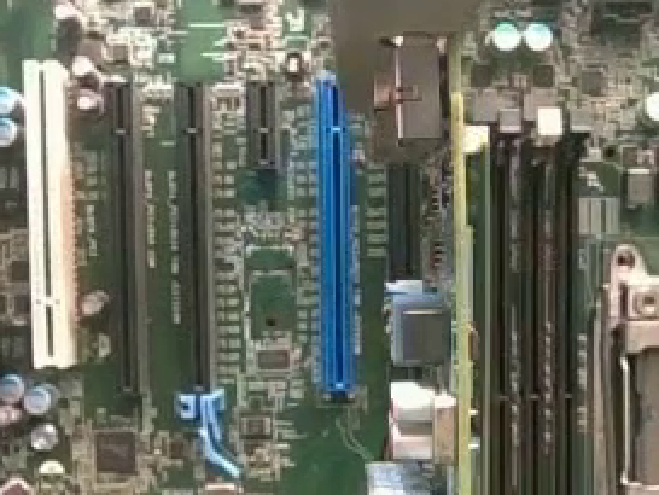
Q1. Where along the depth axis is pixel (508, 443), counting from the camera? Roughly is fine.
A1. 280mm

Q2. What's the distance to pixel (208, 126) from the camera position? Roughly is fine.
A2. 281mm

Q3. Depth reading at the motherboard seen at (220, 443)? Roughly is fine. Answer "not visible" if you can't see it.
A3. 281mm

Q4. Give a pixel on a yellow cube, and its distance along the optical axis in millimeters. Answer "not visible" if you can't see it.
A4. not visible

